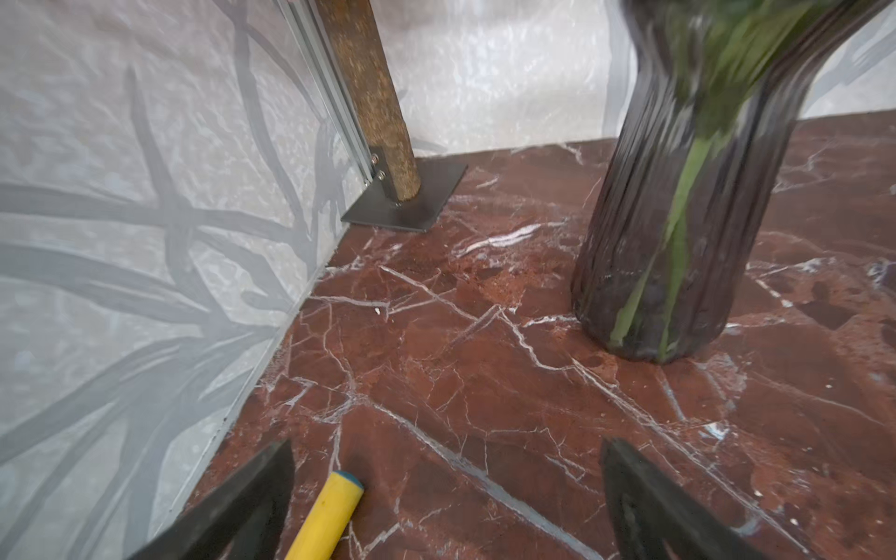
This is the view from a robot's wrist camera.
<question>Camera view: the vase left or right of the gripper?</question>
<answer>To bring the tool in line with the vase, nudge it right.</answer>
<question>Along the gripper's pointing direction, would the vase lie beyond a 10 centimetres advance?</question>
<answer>No.</answer>
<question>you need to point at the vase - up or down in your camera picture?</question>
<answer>Aiming the end effector at the vase requires, in the camera image, a move up.</answer>
